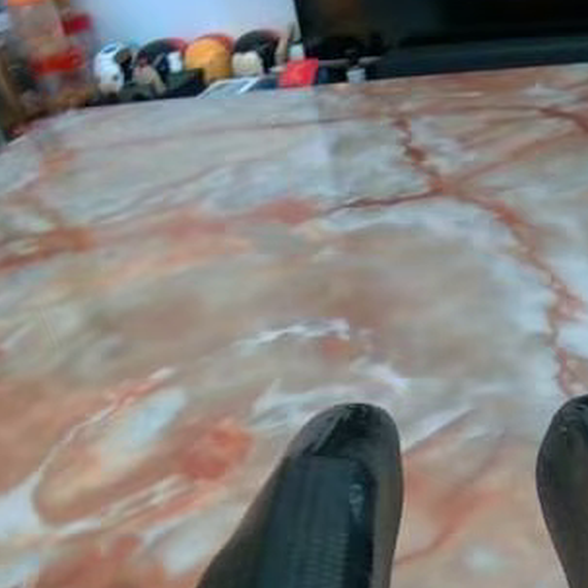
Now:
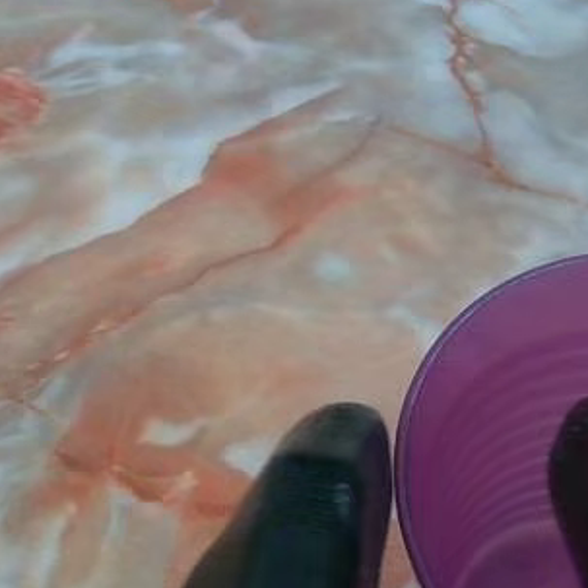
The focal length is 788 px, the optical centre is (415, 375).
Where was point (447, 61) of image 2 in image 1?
[554, 377]
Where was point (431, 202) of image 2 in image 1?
hidden
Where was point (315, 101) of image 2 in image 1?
[454, 422]
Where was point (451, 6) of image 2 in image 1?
[552, 331]
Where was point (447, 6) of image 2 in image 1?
[549, 332]
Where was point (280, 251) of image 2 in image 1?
[440, 549]
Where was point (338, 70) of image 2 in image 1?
[470, 394]
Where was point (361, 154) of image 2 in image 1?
[496, 462]
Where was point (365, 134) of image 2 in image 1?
[497, 445]
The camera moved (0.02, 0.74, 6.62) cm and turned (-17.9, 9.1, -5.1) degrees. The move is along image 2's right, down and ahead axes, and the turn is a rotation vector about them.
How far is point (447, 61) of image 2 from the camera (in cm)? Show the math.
In image 1: (554, 377)
Lens distortion: small
With the camera's turn undone = (554, 377) rotated by (17.9, -9.1, 5.1) degrees = (441, 132)
Disparity in y = 132 - 61 = 71 px
Pixels from centre = 132 - 375 = -243 px
Depth = (focal length × move down - pixels from centre × move ahead) / disparity = (788 × 0.74 - (-243) × 6.62) / 71 = (583.12 - (-1608.66)) / 71 = 2191.78 / 71 = 30.9 cm
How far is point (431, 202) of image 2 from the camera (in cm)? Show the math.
In image 1: hidden, so can't triangulate
Depth ≈ 25.3 cm
